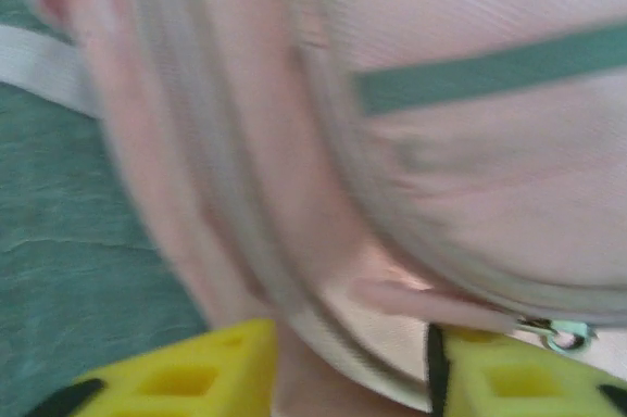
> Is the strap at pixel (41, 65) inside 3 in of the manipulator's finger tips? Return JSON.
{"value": false}
